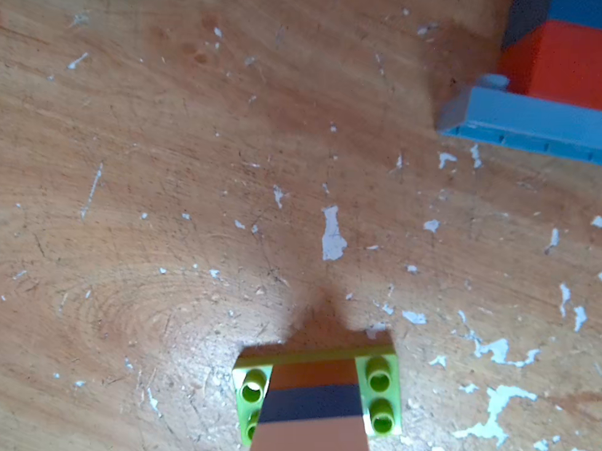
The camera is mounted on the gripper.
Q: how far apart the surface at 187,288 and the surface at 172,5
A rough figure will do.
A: approx. 10 cm
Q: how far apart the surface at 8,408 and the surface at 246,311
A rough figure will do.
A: approx. 11 cm
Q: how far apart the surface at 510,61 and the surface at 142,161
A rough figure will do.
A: approx. 13 cm
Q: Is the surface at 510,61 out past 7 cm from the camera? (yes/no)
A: yes
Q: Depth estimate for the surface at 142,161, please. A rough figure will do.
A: approx. 16 cm
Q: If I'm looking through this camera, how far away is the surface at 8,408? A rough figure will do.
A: approx. 17 cm
